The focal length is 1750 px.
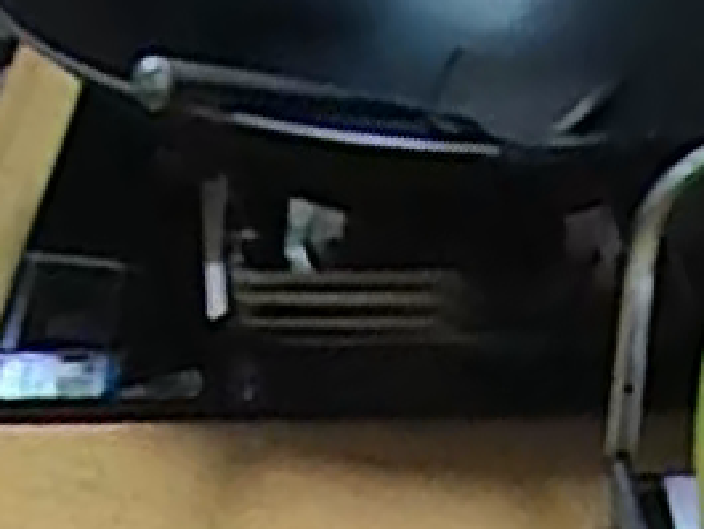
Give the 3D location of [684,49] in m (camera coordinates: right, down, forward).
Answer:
(0.179, -0.116, 0.950)

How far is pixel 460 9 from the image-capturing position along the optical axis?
1.025m

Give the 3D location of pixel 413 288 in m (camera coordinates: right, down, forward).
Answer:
(0.029, 0.012, 0.837)

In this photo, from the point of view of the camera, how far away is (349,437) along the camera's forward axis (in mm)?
793

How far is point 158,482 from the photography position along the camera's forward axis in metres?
0.764

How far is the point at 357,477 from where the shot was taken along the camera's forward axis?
2.522ft

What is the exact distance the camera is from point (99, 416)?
31.43 inches

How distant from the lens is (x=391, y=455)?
78.5cm

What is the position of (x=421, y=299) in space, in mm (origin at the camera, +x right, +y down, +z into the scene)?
(33, 17, 841)

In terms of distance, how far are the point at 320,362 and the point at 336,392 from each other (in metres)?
0.023

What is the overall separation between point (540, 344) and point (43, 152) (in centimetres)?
29.5

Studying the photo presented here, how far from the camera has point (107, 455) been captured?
2.555ft

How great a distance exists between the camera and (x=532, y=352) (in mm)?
898

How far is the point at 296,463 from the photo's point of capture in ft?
2.541
